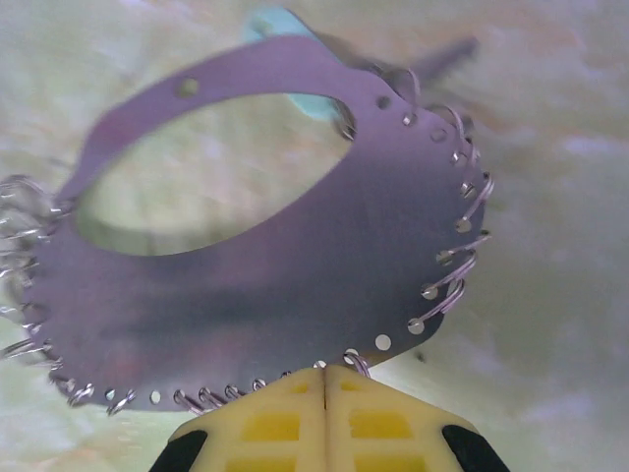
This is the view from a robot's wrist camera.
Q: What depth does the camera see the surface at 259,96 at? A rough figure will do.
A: 14 cm
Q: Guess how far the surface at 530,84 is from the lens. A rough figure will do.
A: 13 cm
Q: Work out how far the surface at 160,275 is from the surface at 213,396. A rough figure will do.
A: 4 cm
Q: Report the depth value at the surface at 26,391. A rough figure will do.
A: 16 cm
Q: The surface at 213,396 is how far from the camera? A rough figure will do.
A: 12 cm
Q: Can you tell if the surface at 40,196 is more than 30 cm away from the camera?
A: No
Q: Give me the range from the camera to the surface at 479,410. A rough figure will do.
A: 13 cm
